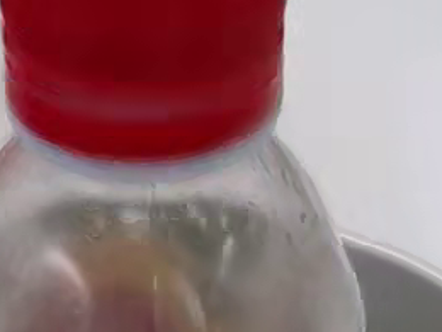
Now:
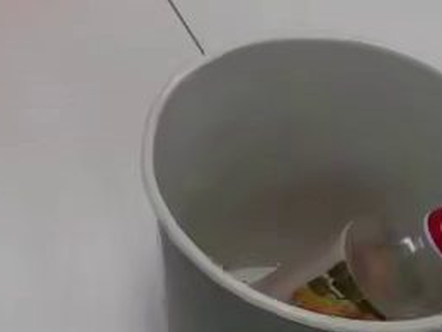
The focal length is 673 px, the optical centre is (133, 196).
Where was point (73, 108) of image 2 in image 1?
out of view
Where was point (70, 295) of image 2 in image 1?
out of view
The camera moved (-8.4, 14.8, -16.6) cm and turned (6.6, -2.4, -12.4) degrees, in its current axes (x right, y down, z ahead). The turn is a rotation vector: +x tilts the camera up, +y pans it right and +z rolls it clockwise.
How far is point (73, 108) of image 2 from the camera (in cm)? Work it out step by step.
In image 1: out of view, so can't triangulate
Estimated depth ≈ 69.7 cm
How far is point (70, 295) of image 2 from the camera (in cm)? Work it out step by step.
In image 1: out of view, so can't triangulate
Estimated depth ≈ 55.6 cm
